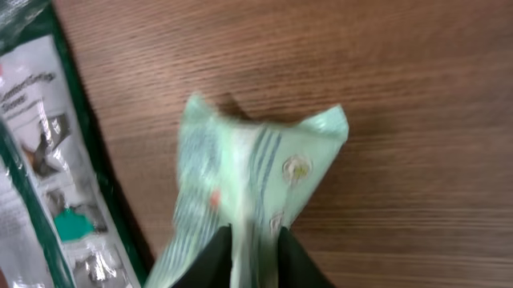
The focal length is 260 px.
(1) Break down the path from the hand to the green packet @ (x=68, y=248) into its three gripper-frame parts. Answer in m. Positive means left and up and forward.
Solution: [+0.130, -0.071, +0.061]
